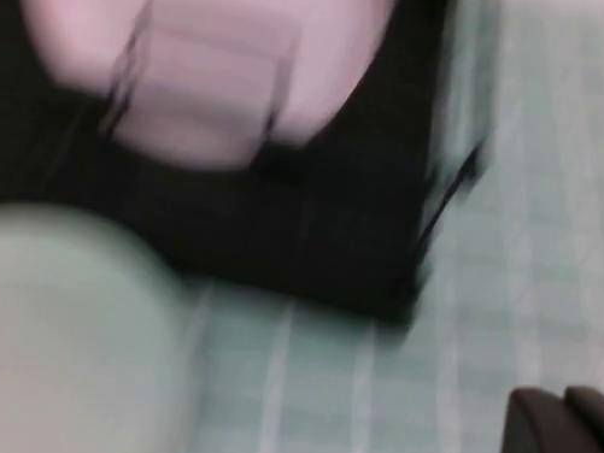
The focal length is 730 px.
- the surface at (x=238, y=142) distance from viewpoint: 46.9 cm
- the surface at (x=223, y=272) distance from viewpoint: 43.0 cm
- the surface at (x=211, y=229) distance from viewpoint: 44.2 cm
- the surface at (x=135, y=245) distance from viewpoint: 42.6 cm
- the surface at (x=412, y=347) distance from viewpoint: 43.4 cm
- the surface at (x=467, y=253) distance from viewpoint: 48.1 cm
